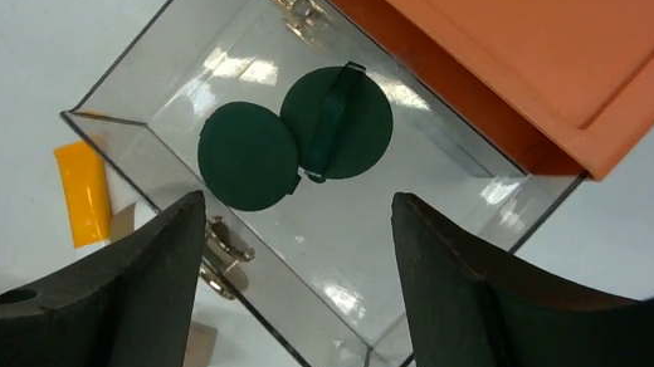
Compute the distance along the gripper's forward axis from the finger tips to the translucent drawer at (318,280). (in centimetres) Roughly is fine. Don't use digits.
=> Nine centimetres
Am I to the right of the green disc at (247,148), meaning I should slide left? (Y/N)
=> Y
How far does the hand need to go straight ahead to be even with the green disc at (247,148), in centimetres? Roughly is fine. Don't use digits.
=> Seven centimetres
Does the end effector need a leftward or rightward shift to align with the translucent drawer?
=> Right
